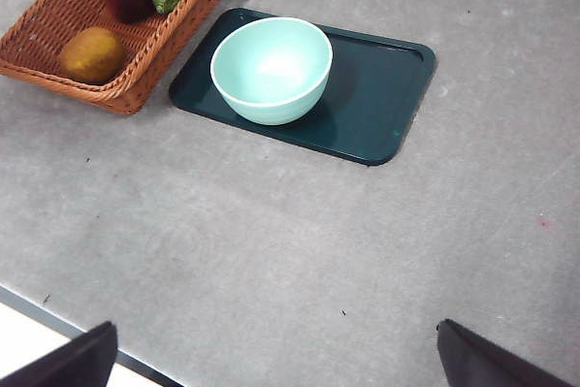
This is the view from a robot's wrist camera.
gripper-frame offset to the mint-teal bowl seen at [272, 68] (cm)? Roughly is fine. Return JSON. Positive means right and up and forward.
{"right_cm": -1, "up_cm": 6, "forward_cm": 41}
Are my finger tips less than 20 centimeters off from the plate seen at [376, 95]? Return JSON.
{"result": false}
